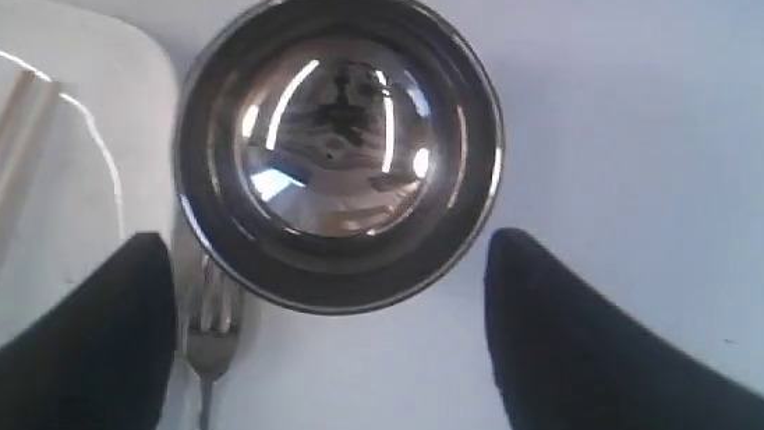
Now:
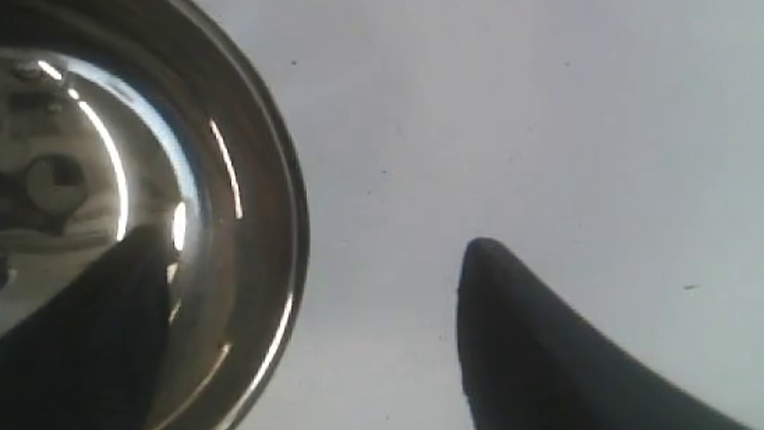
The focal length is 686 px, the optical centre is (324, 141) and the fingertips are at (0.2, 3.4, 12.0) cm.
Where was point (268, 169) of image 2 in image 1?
[487, 144]
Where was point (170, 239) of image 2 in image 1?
[412, 169]
